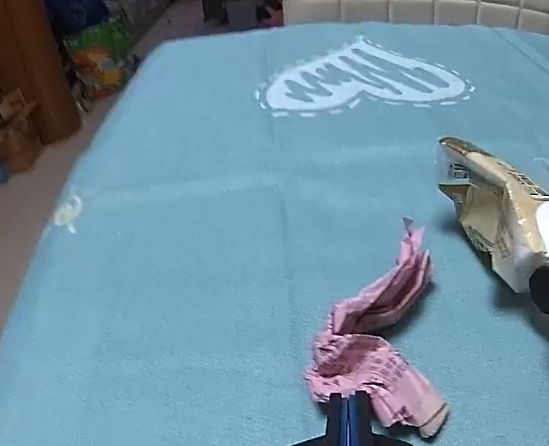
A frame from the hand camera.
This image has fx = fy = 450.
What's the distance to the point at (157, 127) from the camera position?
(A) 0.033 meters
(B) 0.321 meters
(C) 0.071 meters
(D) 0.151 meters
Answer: B
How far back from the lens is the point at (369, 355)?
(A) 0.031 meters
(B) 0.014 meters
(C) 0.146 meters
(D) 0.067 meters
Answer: C
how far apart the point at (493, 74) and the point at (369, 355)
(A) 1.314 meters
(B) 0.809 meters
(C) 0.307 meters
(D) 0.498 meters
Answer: C
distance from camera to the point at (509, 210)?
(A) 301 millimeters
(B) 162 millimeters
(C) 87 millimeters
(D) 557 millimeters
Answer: B
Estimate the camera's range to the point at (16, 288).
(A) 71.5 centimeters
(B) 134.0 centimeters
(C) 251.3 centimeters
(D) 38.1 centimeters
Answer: B
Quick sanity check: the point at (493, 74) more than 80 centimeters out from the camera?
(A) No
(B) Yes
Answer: A
